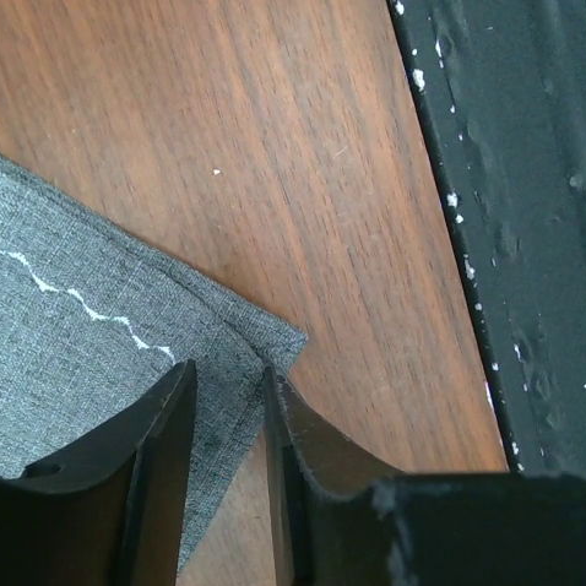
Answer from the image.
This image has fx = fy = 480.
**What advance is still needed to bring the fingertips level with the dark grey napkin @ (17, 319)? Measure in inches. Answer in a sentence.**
The gripper's remaining advance to be level with the dark grey napkin @ (17, 319) is 1.0 in.

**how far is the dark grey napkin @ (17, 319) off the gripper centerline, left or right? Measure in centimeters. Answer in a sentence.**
For the fingers to line up with the dark grey napkin @ (17, 319), the hand should shift 7.4 cm left.

